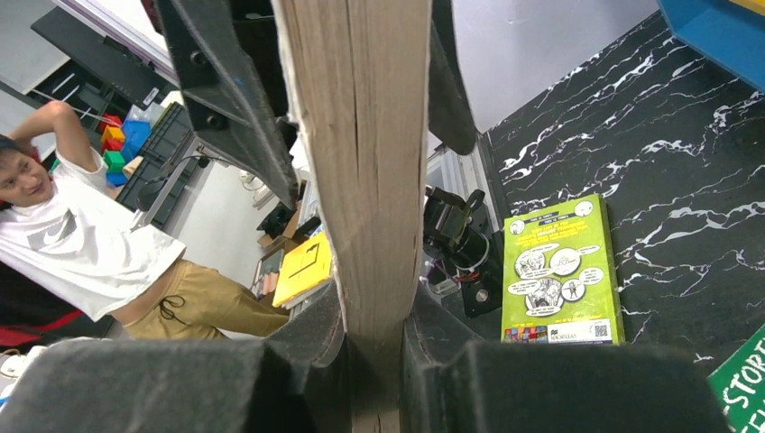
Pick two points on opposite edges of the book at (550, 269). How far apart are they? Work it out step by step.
Real size ≈ 13.4 cm
Endpoints: (504, 269), (614, 269)
Apparent size = 614 - 504 = 110 px
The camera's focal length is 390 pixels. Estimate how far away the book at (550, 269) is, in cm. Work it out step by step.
Depth = focal length · real size / apparent size = 390 · 13.4 / 110 = 47.5 cm
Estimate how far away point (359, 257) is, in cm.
8.2
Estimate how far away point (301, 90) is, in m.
0.064
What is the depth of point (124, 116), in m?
2.830
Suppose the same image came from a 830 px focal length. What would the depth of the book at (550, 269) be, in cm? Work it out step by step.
Depth = focal length · real size / apparent size = 830 · 13.4 / 110 = 101.1 cm
